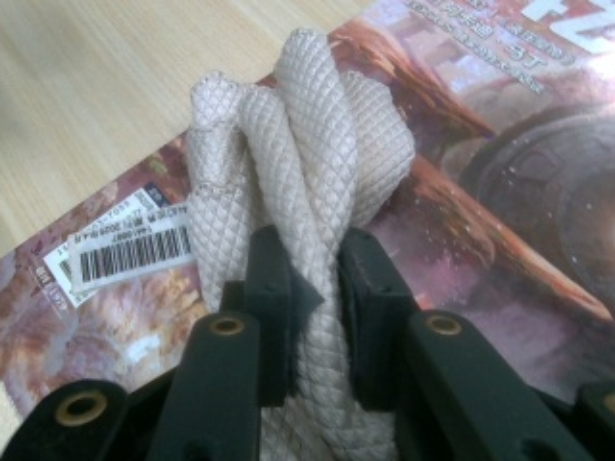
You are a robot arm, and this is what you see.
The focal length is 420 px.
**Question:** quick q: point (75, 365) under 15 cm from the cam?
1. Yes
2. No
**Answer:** 1

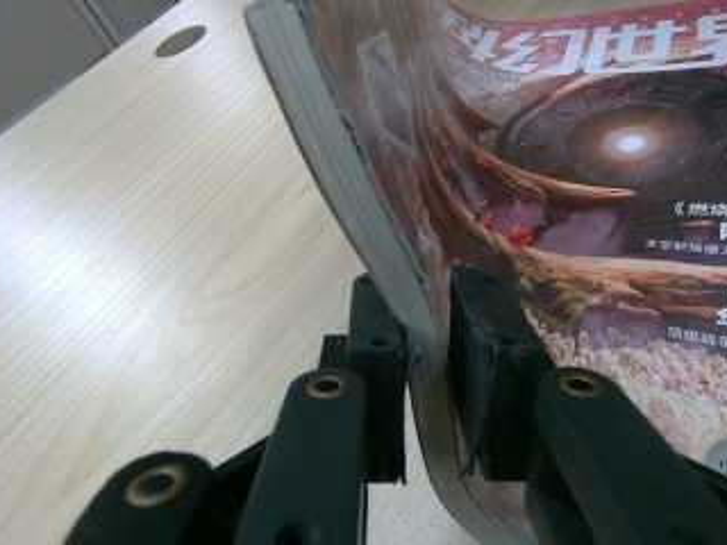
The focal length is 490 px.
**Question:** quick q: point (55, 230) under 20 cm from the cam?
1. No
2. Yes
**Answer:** 1

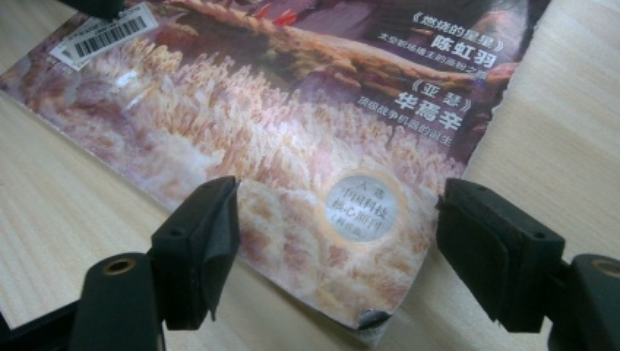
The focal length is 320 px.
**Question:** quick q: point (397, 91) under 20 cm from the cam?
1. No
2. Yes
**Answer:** 2

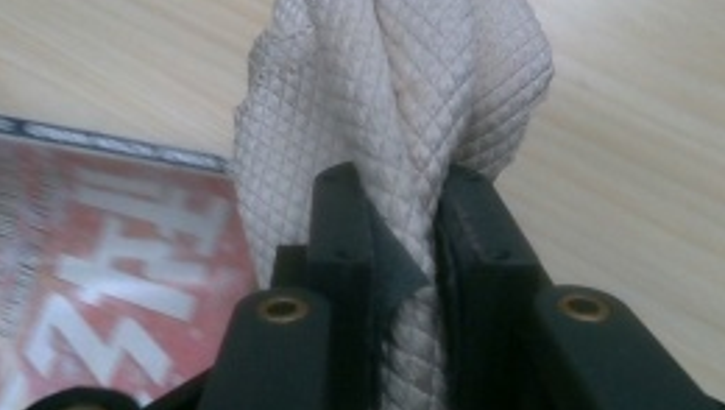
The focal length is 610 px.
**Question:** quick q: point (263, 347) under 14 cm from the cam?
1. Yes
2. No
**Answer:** 1

